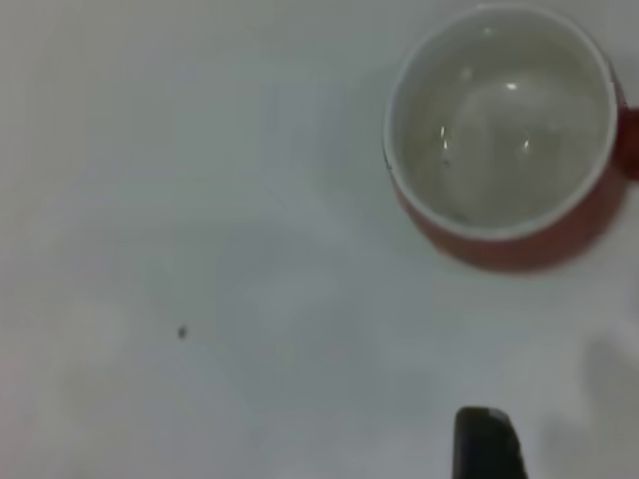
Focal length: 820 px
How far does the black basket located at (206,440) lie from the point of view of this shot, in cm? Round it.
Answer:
I can't tell, because I don't see any black basket.
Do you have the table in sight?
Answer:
yes
